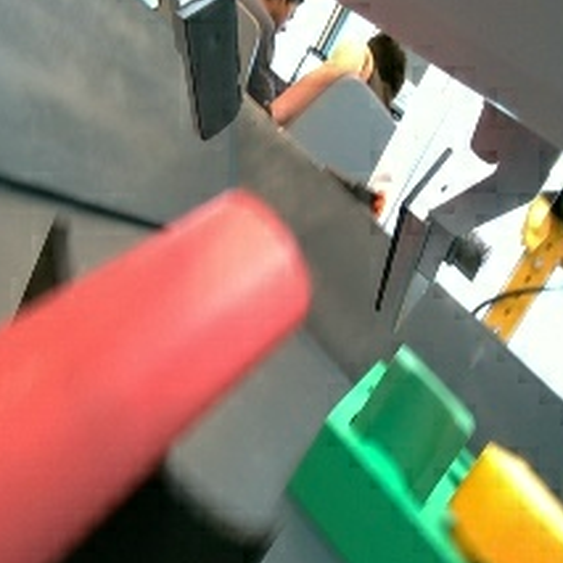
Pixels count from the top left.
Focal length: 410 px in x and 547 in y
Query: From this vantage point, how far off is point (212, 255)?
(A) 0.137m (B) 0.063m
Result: A
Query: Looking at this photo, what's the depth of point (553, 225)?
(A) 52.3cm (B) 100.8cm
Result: A
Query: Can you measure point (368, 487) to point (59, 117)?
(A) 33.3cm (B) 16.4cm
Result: A
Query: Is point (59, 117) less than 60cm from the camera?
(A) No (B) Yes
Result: B
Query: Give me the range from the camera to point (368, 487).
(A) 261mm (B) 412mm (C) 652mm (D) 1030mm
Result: A
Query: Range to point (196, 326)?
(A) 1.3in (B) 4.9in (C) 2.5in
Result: B
